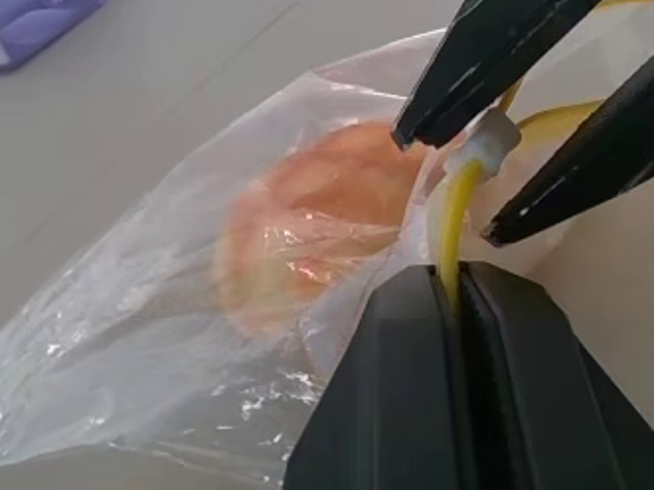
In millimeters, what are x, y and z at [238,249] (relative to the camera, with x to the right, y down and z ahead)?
(-20, 1, 180)

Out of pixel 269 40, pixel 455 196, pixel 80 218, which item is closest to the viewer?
pixel 455 196

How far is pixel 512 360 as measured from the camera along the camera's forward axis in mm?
70

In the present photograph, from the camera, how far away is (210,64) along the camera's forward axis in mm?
378

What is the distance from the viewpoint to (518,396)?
67 millimetres

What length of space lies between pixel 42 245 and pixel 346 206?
147 millimetres

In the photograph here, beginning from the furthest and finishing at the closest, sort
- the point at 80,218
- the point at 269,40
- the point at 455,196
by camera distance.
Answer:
the point at 269,40, the point at 80,218, the point at 455,196

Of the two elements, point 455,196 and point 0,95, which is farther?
point 0,95

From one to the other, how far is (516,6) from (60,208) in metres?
0.237

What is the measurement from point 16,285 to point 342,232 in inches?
5.61

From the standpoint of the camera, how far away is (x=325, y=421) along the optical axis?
7.0 cm

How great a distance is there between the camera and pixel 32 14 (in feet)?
1.363

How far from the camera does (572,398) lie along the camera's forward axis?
6.7 centimetres

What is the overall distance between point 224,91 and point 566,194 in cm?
25.2

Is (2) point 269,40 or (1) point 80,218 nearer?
(1) point 80,218

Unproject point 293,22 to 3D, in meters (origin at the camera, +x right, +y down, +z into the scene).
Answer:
(-0.017, -0.113, 0.397)

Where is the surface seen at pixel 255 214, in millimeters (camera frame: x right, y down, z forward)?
(-16, -7, 183)

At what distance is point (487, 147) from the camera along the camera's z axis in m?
0.099

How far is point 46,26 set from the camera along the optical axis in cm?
42.5

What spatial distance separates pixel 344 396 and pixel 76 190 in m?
0.257

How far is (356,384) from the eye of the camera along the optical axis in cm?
7.1

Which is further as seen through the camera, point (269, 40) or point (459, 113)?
point (269, 40)
